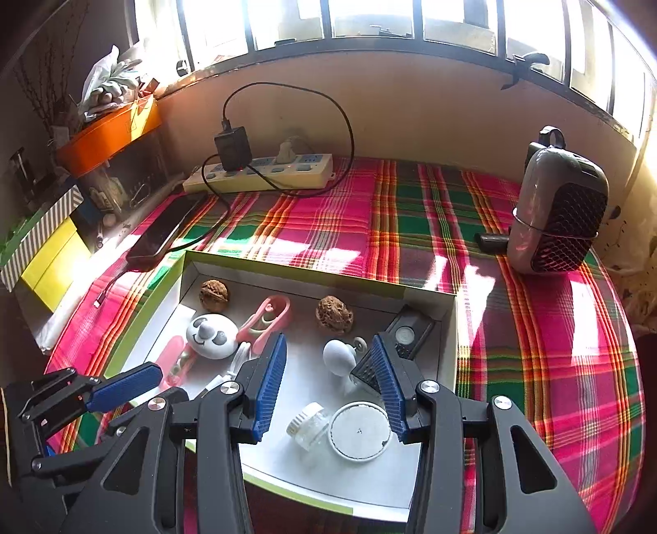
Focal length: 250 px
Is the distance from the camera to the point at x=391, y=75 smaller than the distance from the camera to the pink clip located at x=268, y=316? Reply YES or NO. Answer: NO
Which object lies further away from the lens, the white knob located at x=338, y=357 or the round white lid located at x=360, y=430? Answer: The white knob sits farther back.
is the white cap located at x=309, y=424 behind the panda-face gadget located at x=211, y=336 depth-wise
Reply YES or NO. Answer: NO
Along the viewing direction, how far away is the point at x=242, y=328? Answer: Roughly 17.8 centimeters.
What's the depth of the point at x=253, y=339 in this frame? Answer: It's roughly 17.7 centimeters from the lens.
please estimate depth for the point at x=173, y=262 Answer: It's 26.6 centimeters away.
